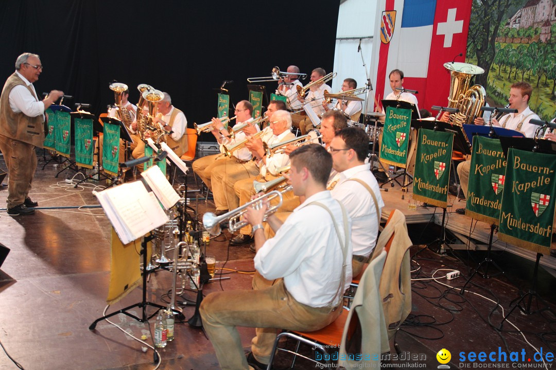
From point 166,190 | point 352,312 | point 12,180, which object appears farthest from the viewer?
point 12,180

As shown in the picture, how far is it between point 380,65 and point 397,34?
2.91 ft

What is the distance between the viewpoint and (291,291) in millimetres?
2904

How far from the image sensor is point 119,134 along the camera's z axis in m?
7.62

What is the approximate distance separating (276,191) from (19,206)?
5070 mm

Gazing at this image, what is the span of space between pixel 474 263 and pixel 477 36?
18.1 ft

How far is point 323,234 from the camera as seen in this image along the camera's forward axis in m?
2.77

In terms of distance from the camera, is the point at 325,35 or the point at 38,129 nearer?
the point at 38,129

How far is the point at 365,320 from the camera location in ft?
8.94

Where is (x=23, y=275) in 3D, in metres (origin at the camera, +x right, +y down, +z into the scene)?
(-2.50, 0.90, 4.88)

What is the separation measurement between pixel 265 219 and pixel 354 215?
0.89 metres

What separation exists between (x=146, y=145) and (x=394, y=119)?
4147 mm

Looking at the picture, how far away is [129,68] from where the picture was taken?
12.2m

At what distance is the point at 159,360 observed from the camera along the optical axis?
357cm

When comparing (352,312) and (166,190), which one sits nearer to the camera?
(352,312)

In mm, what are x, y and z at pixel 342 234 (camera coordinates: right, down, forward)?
(375, 286, 2875)

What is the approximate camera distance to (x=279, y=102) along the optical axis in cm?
692

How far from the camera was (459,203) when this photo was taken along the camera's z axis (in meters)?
7.11

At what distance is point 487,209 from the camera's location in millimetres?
5293

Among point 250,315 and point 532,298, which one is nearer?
point 250,315

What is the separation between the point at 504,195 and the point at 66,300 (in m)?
4.27

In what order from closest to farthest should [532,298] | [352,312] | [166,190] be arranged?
1. [352,312]
2. [166,190]
3. [532,298]

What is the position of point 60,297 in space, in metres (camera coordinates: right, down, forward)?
(-1.96, 1.01, 4.46)
